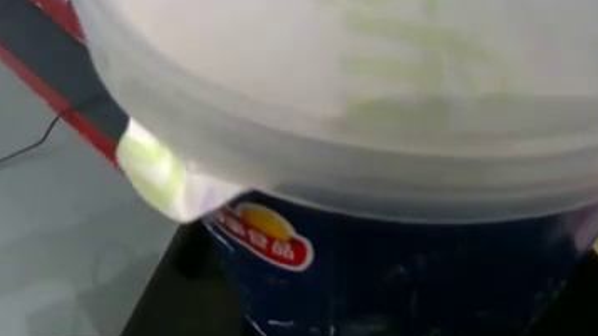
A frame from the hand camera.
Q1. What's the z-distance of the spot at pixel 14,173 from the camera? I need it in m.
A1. about 1.35 m

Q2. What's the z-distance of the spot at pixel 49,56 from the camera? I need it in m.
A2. about 1.37 m

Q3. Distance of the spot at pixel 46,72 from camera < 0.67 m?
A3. no

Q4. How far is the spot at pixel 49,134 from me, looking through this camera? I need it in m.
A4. about 1.38 m

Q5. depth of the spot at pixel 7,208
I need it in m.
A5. about 1.32 m

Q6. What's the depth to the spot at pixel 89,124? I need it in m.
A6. about 1.28 m

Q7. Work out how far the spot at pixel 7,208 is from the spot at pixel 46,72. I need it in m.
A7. about 0.33 m

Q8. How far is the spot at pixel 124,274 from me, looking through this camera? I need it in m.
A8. about 1.23 m

